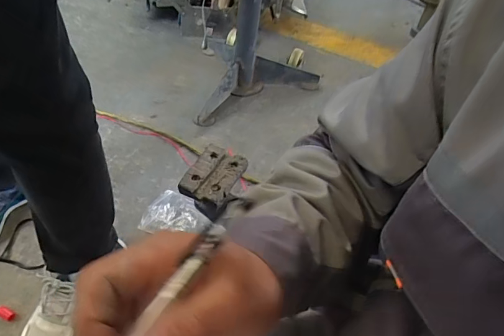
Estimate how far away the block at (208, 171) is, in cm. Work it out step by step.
Endpoints: (227, 153), (196, 200)
Real span ≈ 10.6 cm
Apparent span = √((227 - 196)² + (200 - 153)²) = 56 px
Focal length ≈ 400 px
Distance = focal length · real span / apparent span = 400 · 10.6 / 56 = 75.7 cm
